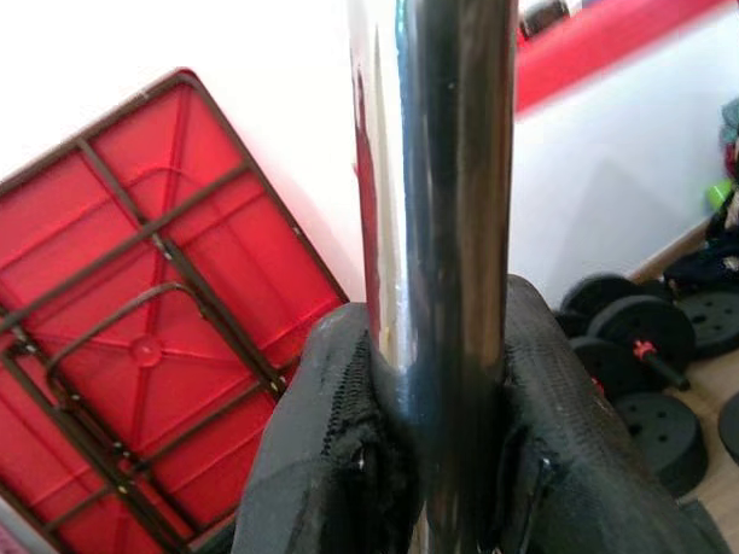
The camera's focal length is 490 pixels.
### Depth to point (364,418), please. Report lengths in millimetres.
61 millimetres

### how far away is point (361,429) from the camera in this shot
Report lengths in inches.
2.4 inches

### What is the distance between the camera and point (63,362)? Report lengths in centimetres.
104.3 centimetres

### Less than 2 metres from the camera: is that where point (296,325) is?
Yes

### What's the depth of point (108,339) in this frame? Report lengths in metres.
1.054 metres

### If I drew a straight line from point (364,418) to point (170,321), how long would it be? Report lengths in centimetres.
109.8 centimetres

